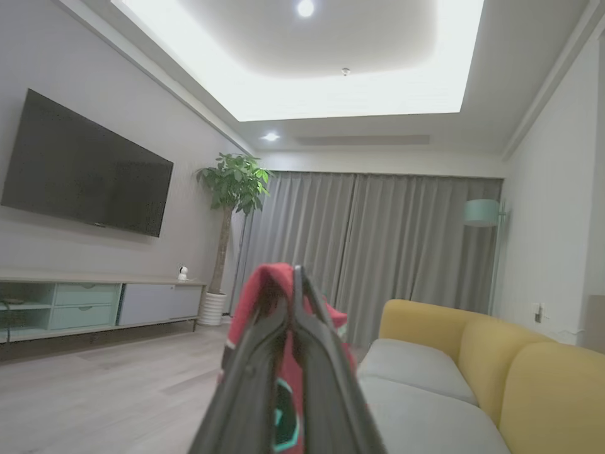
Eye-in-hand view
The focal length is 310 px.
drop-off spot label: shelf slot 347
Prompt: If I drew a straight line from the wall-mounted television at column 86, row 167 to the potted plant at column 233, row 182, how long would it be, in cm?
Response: 149

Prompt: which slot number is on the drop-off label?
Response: the label says slot 347.

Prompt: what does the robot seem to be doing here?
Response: picking up or carrying a cloth

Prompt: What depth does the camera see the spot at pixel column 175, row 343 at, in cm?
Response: 249

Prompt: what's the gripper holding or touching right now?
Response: it seems to be holding a red piece of fabric with a bit of teal on it.

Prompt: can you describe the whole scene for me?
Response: it's a living room with a yellow and grey sofa on the right and a tv on the left wall above a low cabinet. a tall leafy plant stands in the corner next to closed grey curtains, and the ceiling has a bright recessed light. in front, a dark gripper is up against something red and soft-looking.

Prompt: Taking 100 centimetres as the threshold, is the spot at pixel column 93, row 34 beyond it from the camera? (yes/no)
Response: yes

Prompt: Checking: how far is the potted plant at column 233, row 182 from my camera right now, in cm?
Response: 343

